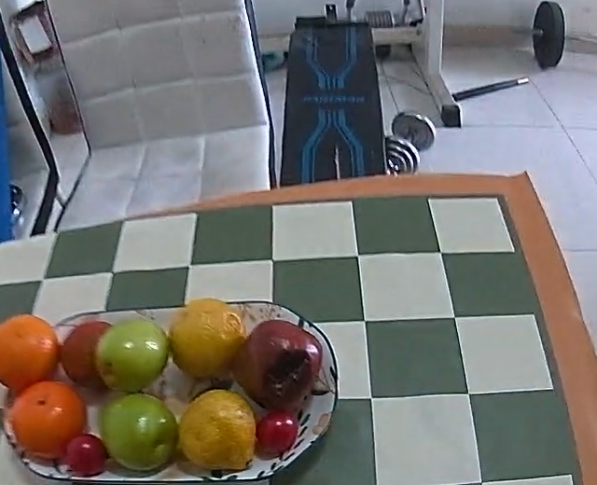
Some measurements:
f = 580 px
- Let me check the distance from the surface at [340, 7] to the surface at [441, 430]. Use centimetres. No need to be exact.
= 206
- In this image, which is closer: the surface at [203, 236] or the surface at [187, 150]?
= surface at [203, 236]
- Please tell me the depth of the surface at [243, 431] as seen from the camera. Use centimetres. No need to be exact.
= 37
- How far is the surface at [441, 430] from me, looking through this camera? Use centimetres. No need to be exact.
= 42
- depth of the surface at [340, 7]
Use centimetres. No need to be exact.
= 217
